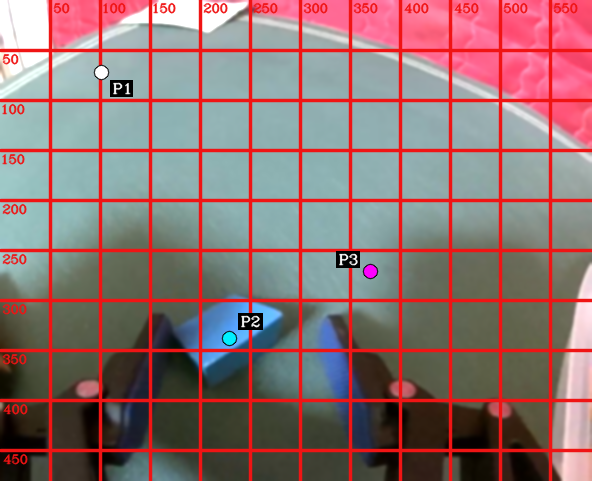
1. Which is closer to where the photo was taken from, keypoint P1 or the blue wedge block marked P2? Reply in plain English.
The blue wedge block marked P2, I think.
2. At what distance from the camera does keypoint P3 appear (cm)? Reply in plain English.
15.2 centimeters from the camera.
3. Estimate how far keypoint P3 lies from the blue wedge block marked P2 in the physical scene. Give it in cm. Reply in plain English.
About 7.2 centimeters.
